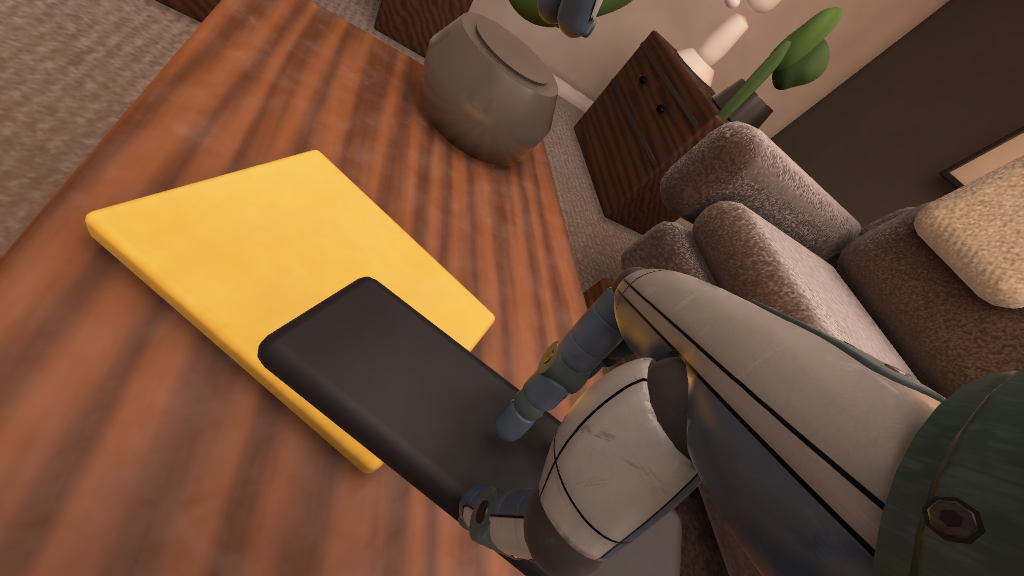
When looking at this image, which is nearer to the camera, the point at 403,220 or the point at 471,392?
the point at 471,392

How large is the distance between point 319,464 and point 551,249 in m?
0.475

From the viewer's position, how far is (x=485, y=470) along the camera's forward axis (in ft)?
0.523

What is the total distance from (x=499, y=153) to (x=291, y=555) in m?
0.603

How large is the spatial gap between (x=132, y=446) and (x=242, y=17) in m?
0.583

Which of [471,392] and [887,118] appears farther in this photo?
[887,118]

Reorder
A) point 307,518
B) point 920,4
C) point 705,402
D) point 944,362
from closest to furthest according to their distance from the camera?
point 705,402 → point 307,518 → point 944,362 → point 920,4

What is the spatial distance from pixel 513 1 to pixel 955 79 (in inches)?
146.43

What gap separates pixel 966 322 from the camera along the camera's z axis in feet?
3.540

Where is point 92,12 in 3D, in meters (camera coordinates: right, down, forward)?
(-1.134, -0.745, 0.983)

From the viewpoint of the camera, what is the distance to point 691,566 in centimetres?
113.4

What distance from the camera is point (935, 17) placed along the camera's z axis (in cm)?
263.4

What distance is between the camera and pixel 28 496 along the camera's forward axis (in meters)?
0.212

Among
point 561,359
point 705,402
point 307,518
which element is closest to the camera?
point 705,402

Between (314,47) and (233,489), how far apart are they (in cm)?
62.6

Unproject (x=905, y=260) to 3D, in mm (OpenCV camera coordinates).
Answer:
(1317, -92, 1217)

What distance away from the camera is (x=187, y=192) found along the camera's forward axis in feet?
1.060

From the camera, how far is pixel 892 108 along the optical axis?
2718 millimetres

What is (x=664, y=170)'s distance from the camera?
6.084 feet

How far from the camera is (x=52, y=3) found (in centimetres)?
93.4

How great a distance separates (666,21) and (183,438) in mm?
3241

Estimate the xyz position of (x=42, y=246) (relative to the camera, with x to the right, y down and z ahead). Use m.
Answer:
(-0.353, -0.031, 0.273)

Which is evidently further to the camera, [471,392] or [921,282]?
[921,282]
